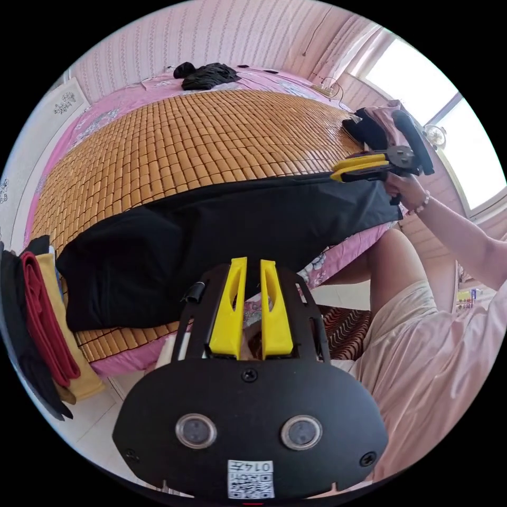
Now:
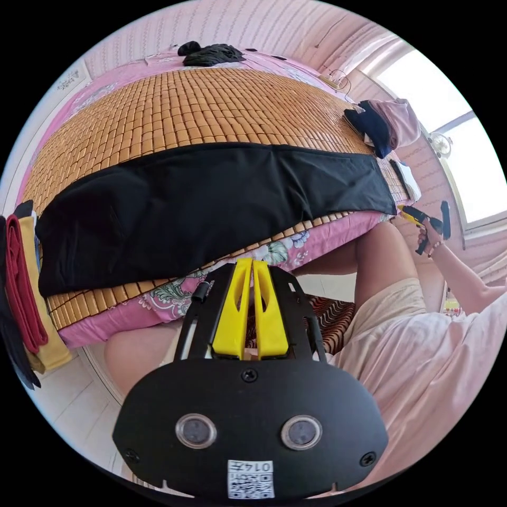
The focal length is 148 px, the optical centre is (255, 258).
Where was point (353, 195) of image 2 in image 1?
[362, 213]
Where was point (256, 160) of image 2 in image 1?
[274, 193]
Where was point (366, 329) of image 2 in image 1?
[382, 334]
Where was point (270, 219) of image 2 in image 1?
[293, 250]
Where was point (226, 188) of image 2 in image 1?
[253, 225]
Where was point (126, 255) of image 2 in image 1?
[168, 293]
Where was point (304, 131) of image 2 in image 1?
[310, 152]
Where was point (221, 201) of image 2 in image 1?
[250, 239]
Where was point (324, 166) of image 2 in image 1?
[332, 187]
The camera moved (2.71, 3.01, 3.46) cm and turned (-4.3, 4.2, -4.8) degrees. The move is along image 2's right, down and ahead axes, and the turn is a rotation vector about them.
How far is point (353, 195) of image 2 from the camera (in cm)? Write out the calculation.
In image 1: (362, 213)
Lens distortion: too large to triangulate
Depth by eye: about 30.7 cm
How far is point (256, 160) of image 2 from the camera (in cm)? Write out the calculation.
In image 1: (274, 193)
Lens distortion: too large to triangulate
Depth by eye: about 23.0 cm
